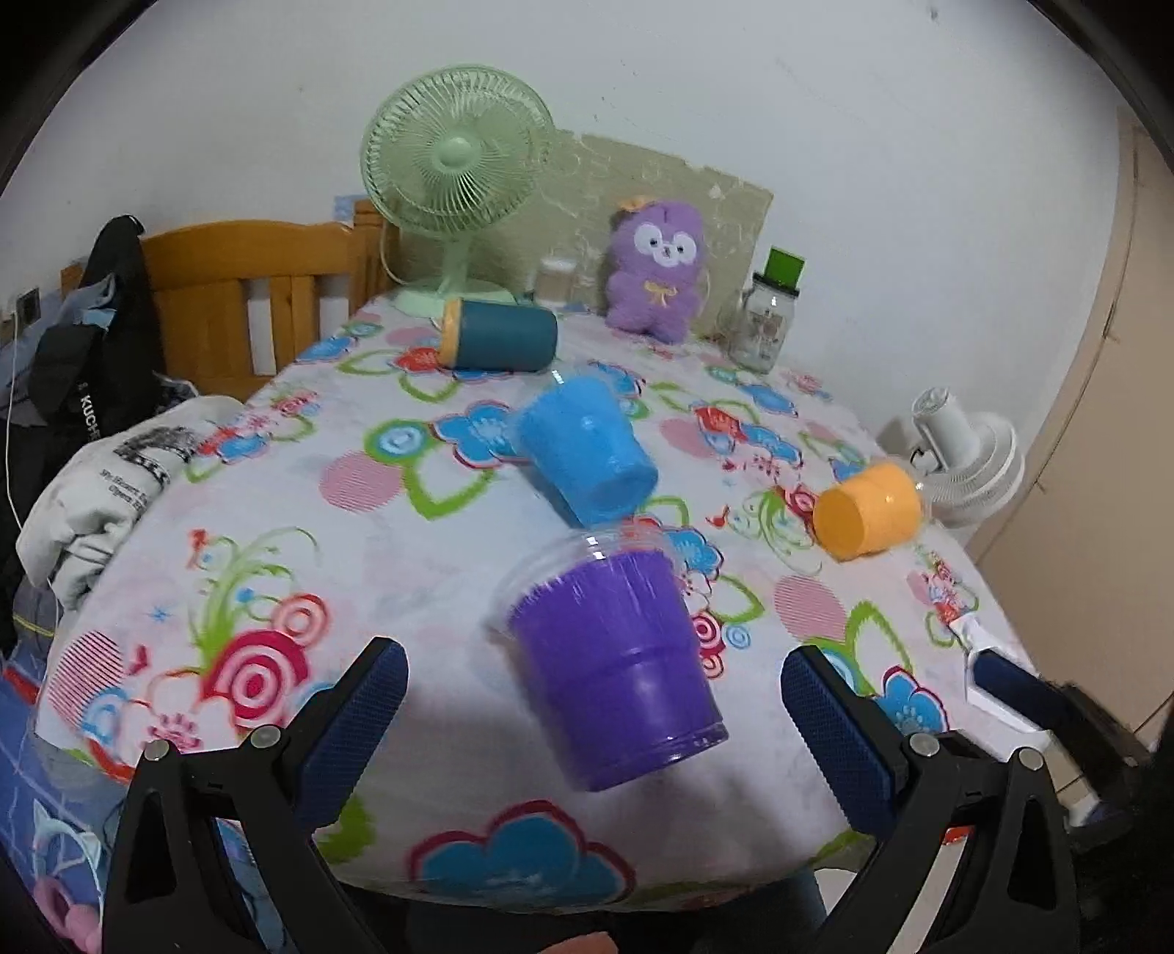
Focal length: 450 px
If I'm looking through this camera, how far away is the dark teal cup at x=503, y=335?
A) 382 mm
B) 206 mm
A
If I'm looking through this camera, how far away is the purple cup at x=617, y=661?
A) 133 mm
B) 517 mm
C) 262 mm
A
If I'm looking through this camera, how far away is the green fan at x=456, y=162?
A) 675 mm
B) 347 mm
B
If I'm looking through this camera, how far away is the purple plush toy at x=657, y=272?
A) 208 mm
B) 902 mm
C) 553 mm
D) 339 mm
C
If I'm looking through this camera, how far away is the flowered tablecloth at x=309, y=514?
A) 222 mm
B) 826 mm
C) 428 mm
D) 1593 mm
A
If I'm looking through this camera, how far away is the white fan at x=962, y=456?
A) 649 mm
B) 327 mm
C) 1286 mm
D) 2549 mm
A
